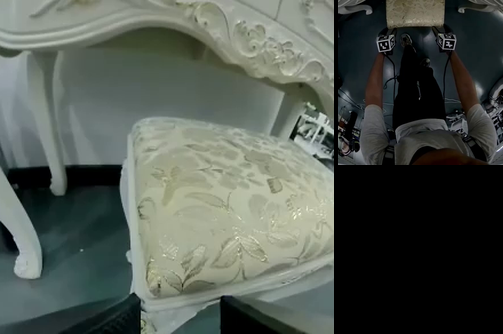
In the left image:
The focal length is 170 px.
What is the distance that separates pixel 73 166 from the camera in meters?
0.709

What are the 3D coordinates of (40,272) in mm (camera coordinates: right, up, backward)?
(-366, -272, -369)

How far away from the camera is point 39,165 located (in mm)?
675

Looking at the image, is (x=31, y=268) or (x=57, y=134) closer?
(x=31, y=268)

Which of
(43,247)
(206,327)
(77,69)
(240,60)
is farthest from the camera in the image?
(77,69)

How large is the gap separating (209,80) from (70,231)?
2.389 ft

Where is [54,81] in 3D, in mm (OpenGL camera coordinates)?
(-375, 304, -538)

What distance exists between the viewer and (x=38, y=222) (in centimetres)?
54.1

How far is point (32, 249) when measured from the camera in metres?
0.349

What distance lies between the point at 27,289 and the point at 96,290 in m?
0.203

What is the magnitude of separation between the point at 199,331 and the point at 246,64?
1.854 ft

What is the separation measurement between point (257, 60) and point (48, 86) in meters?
0.557

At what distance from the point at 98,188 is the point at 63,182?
0.155 metres

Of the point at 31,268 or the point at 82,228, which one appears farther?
the point at 82,228

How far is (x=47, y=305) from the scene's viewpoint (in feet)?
1.021

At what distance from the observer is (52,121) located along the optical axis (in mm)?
530

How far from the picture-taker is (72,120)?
62.3 cm

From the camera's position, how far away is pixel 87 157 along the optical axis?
0.709 meters

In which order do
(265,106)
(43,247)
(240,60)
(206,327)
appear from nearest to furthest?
1. (240,60)
2. (206,327)
3. (43,247)
4. (265,106)

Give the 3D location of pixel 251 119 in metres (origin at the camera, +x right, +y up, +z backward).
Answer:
(0.368, 0.226, -0.742)

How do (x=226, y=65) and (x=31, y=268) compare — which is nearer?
(x=31, y=268)

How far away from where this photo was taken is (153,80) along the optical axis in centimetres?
60.7

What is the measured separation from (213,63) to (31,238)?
0.701m
